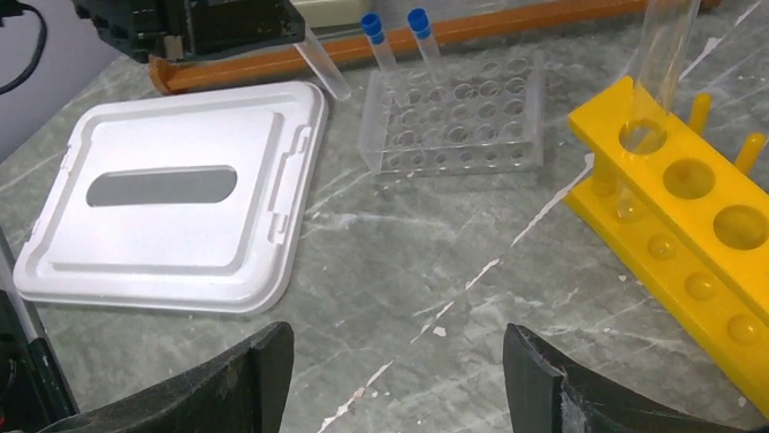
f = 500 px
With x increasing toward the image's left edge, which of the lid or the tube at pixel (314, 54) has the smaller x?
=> the tube
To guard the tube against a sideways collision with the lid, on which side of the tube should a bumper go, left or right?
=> left
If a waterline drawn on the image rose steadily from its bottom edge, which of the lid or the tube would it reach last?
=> the tube
